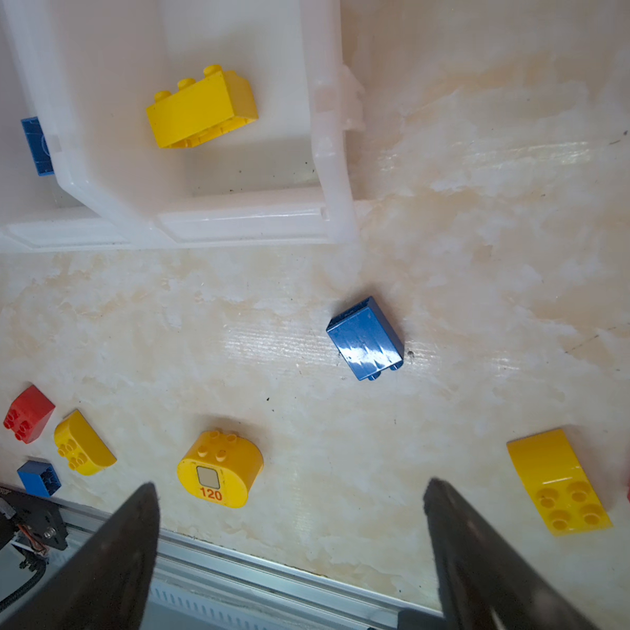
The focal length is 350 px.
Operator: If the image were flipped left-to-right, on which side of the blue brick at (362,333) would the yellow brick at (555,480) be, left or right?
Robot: left
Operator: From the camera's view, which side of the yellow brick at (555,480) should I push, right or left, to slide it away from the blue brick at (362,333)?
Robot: left
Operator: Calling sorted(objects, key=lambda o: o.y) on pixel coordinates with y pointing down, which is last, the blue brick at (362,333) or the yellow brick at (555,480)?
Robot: the yellow brick
